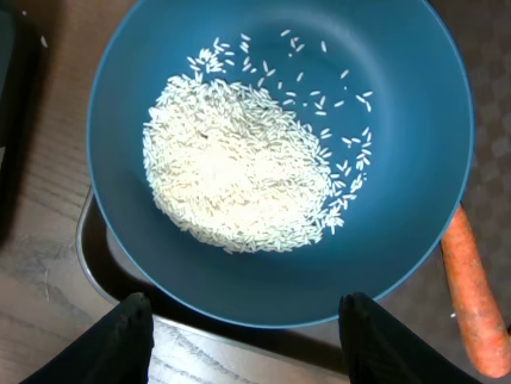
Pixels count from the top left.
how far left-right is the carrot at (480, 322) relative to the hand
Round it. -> right by 0.15 meters
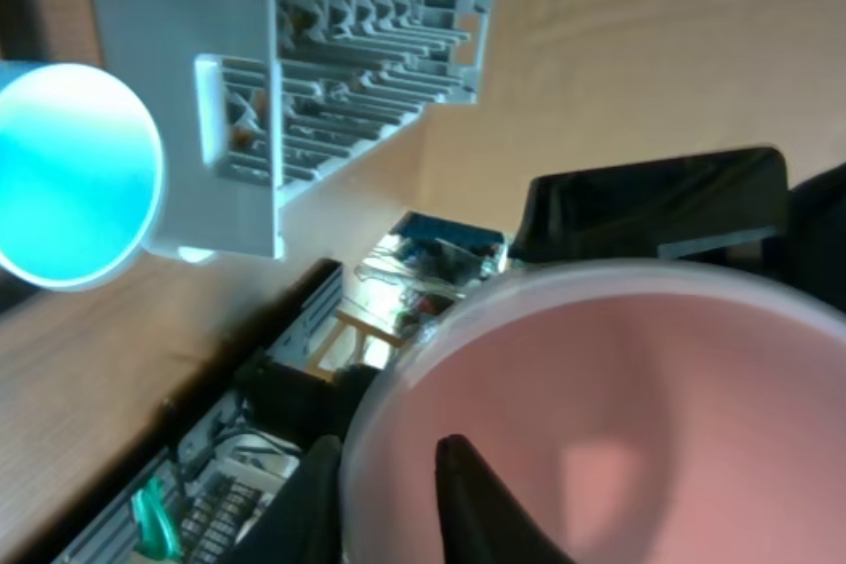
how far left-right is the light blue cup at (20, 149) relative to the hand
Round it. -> left by 0.16 meters
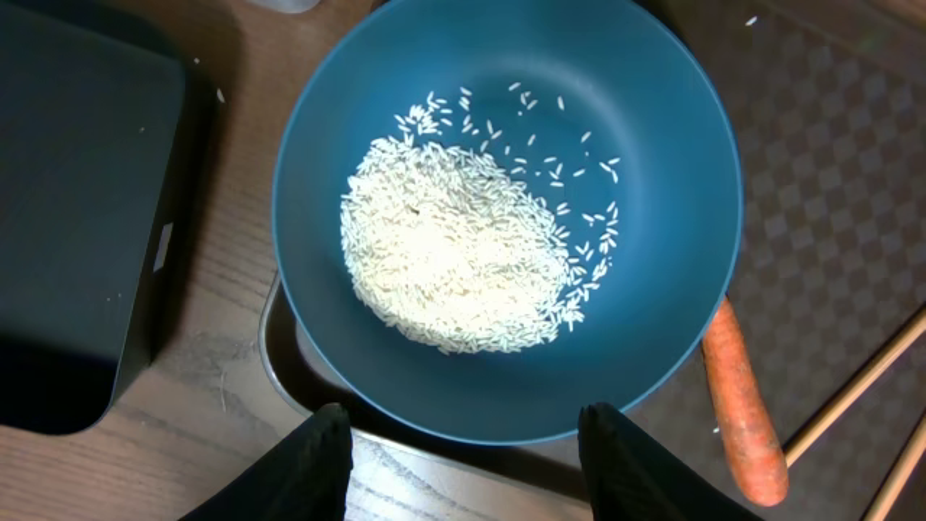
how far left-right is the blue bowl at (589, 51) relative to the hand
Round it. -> right by 0.06 meters
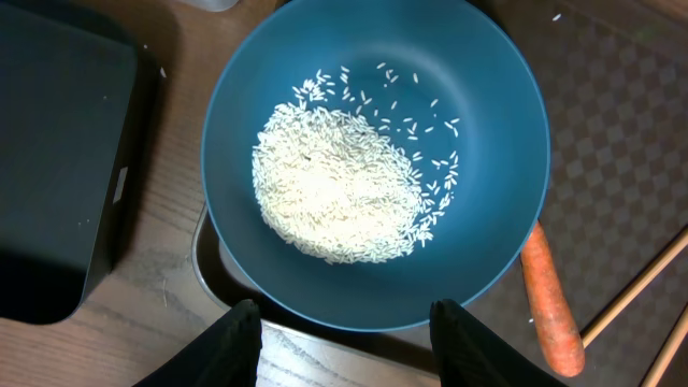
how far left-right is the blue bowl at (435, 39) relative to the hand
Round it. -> right by 0.06 meters
